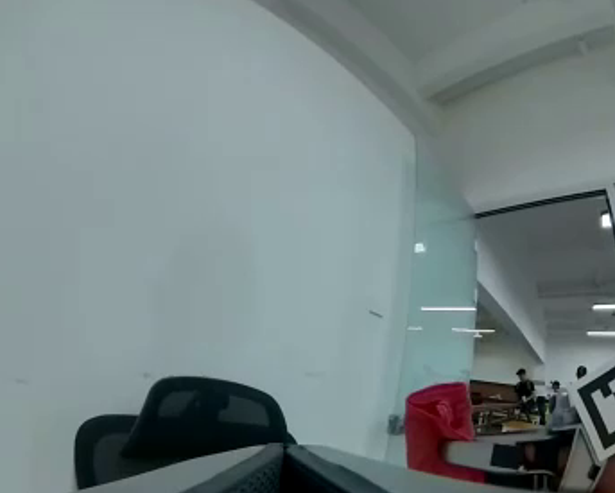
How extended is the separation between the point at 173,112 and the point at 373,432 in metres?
1.322

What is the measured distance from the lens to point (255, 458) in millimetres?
79

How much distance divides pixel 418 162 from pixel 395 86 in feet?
2.882

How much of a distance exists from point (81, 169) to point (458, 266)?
1.762 meters

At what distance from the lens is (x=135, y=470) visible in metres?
0.352

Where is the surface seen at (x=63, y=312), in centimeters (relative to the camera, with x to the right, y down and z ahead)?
(-51.4, 11.3, 43.0)

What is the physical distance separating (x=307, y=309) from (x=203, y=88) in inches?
30.42

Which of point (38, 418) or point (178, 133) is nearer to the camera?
point (38, 418)

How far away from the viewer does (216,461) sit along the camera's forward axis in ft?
0.242

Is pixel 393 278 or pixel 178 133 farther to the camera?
pixel 393 278

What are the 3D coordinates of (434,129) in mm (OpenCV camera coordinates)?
(1078, -1024, 2241)

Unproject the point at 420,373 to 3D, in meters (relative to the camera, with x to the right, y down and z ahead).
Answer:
(0.539, 0.567, 1.119)

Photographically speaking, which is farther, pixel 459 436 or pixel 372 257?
pixel 372 257

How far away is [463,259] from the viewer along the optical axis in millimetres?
1594

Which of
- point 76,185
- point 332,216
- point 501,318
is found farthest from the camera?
point 501,318

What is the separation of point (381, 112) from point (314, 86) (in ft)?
1.562

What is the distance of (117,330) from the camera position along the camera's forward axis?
1.611 ft

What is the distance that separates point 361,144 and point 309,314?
0.828m

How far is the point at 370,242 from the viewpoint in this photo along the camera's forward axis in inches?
43.90

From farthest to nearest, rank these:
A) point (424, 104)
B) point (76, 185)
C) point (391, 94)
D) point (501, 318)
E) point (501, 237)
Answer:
point (501, 318) > point (501, 237) > point (424, 104) > point (391, 94) > point (76, 185)

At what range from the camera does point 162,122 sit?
0.683 metres

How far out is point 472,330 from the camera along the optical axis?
151.4 cm

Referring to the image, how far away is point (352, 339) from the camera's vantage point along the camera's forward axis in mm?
933
